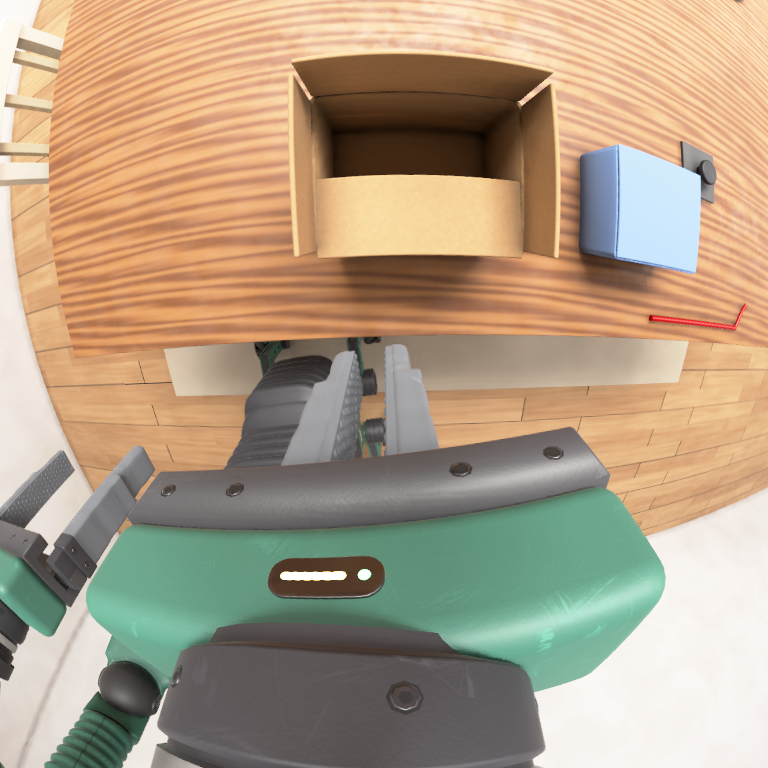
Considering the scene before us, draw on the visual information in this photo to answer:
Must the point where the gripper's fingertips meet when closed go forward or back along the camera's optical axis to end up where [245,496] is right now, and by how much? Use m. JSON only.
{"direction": "back", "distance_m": 0.117}

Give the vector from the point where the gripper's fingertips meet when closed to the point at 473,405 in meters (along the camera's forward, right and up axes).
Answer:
(1.265, 0.393, -0.101)

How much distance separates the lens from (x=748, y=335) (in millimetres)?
488

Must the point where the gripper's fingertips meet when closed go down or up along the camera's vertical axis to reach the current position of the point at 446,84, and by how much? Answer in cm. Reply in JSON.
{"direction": "up", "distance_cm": 27.3}

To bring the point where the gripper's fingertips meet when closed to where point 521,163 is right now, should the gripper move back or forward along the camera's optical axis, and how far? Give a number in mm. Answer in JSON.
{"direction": "forward", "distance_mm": 98}

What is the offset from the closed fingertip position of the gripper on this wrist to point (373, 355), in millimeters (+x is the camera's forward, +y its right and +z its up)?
(1164, -36, 104)

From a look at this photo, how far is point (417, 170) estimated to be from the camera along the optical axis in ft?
1.322

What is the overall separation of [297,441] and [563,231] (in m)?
0.510

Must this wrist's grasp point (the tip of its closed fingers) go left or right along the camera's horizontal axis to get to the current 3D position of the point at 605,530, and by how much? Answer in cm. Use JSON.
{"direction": "right", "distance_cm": 4.2}

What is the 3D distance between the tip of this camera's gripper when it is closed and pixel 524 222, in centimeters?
25.2

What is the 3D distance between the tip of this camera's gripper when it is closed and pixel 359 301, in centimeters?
32.5

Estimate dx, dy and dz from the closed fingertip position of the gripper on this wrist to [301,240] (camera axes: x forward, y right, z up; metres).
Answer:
(0.079, -0.063, 0.112)

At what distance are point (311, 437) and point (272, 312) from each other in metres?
0.433

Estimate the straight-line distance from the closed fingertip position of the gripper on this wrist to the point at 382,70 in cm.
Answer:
26.0

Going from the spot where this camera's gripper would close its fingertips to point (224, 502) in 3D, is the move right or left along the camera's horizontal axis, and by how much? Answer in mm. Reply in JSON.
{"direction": "left", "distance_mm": 30}

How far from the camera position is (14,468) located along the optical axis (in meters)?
1.105

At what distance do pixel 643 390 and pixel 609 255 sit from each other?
149.1cm

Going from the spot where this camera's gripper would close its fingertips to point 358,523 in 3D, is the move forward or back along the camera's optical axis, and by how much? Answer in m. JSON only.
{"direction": "back", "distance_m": 0.125}

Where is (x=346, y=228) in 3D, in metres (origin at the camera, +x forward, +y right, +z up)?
(0.318, -0.037, 0.155)

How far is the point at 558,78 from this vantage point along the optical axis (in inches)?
12.82
